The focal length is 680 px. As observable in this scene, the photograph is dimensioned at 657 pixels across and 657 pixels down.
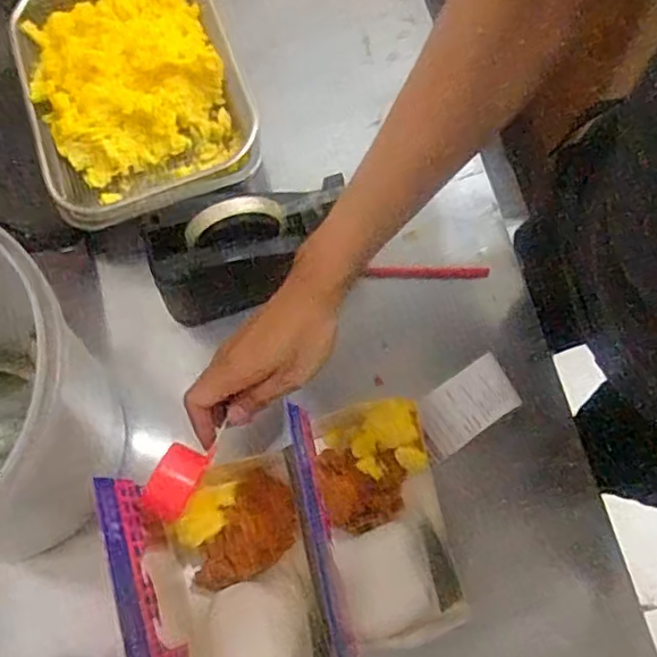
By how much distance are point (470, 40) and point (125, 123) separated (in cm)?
37.7

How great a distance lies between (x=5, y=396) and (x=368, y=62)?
51.1 cm

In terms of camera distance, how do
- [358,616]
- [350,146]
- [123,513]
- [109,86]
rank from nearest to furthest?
[123,513] → [358,616] → [109,86] → [350,146]

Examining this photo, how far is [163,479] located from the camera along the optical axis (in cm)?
49.5

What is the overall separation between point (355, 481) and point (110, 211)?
0.335 metres

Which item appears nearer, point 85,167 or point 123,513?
point 123,513

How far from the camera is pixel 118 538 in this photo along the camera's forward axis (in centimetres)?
46.6

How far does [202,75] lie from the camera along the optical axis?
0.686 meters

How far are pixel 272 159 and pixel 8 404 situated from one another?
354 mm

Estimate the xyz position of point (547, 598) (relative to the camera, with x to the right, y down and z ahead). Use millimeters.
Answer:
(188, 232, 577)

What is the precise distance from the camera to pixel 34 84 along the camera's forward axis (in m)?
0.678

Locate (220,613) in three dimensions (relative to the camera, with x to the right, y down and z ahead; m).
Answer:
(-0.088, 0.233, 0.556)

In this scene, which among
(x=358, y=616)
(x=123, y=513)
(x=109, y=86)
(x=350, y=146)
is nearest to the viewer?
(x=123, y=513)

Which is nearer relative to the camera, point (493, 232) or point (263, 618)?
point (263, 618)

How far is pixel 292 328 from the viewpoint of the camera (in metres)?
0.496

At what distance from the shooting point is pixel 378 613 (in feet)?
1.773

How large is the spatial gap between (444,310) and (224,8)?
44.1 centimetres

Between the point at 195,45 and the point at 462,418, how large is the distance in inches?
17.82

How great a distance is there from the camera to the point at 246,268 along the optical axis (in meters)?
0.611

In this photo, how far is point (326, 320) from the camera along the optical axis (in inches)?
19.67

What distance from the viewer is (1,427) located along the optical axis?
1.929ft

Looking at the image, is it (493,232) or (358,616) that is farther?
(493,232)

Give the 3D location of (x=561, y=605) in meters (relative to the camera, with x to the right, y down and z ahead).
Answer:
(0.199, 0.237, 0.575)
